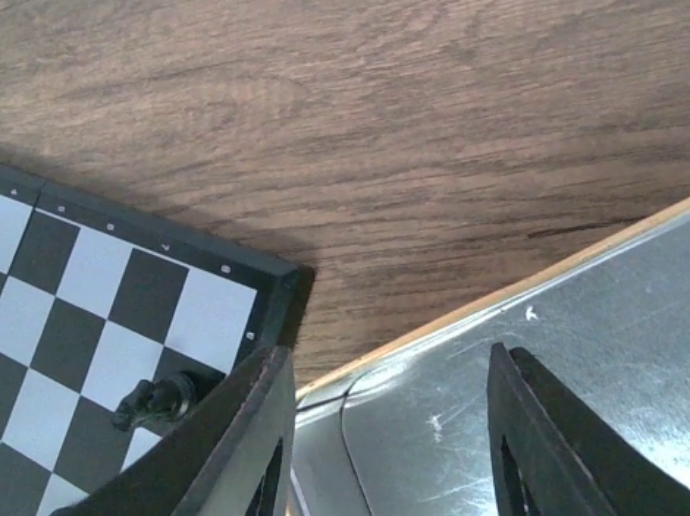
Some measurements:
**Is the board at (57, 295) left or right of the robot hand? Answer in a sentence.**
It's left for the board at (57, 295).

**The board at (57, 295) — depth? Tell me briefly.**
0.248 meters.

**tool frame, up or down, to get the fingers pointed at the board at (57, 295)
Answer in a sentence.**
Go down.

